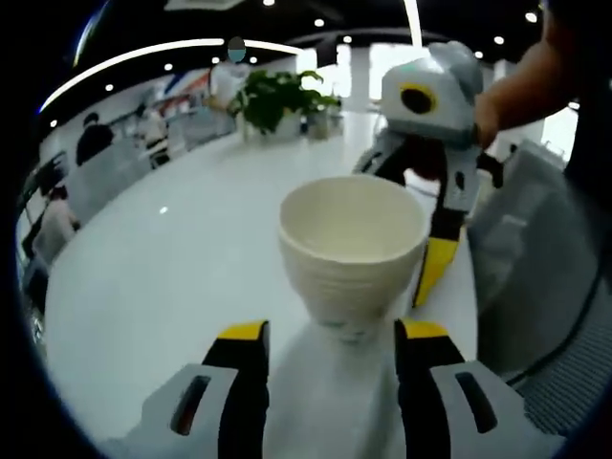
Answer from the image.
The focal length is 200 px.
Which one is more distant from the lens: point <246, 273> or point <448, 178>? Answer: Point <246, 273>
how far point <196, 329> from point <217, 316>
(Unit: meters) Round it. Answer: About 0.03 m
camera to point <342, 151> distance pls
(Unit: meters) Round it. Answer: About 0.55 m
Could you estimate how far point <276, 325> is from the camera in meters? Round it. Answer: About 0.16 m
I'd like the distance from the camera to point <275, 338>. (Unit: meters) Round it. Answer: About 0.15 m
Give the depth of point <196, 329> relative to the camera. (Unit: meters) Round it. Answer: About 0.15 m
